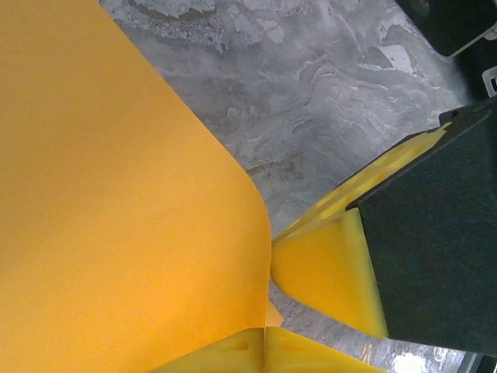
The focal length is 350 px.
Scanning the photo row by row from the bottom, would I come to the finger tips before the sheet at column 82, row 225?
yes
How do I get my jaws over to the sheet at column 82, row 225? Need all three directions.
6.1 centimetres to the left, 1.8 centimetres up, 3.6 centimetres forward
